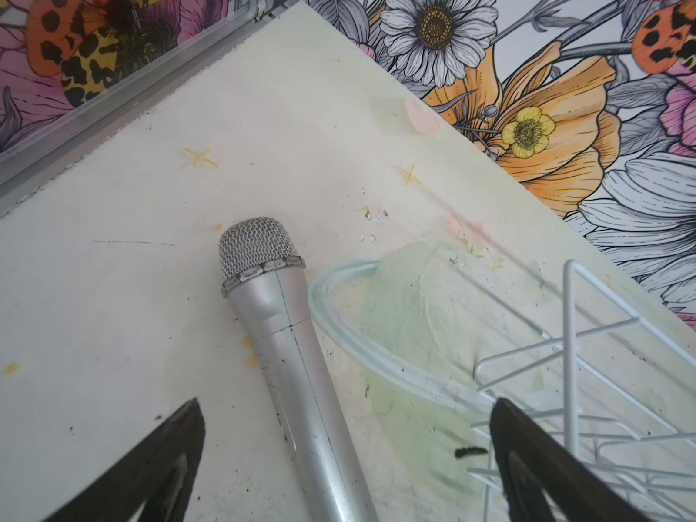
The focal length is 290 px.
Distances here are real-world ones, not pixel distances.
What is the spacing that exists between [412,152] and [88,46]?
0.287m

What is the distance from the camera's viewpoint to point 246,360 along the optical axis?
180 millimetres

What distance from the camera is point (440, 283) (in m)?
0.271

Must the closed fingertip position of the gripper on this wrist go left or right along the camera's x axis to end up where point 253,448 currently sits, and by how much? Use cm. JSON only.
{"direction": "left", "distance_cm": 5.2}

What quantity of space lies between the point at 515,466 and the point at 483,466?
0.169 metres

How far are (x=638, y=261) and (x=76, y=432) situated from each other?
0.643m

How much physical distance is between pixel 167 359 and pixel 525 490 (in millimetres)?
170

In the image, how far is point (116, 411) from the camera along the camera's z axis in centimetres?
14.8

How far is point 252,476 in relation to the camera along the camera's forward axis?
0.529 feet

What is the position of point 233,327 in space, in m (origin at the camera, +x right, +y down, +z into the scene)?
(-0.071, 0.038, 0.184)

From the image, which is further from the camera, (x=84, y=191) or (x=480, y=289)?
(x=480, y=289)

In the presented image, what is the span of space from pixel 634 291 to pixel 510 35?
38.1 cm

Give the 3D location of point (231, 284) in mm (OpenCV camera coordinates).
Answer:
(-62, 11, 157)

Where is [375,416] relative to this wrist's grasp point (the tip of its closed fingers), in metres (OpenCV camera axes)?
(0.019, 0.051, 0.108)

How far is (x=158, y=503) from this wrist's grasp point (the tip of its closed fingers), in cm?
5.4

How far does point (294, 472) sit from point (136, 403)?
0.091 meters

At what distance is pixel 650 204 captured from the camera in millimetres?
375

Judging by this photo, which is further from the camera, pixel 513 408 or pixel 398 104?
pixel 398 104

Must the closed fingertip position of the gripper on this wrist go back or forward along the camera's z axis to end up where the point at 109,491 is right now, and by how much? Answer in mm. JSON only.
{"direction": "back", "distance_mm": 32}

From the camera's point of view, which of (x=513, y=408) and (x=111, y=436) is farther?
(x=111, y=436)

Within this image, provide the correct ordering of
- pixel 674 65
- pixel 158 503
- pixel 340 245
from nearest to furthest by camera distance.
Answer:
1. pixel 158 503
2. pixel 340 245
3. pixel 674 65

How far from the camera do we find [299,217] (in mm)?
232

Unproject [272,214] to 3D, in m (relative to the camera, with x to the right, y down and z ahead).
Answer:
(-0.058, -0.033, 0.222)

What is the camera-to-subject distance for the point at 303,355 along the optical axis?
0.515 ft

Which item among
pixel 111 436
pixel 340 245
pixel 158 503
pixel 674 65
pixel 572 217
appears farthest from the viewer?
pixel 572 217

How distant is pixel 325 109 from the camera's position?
286 mm

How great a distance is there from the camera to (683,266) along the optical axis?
418mm
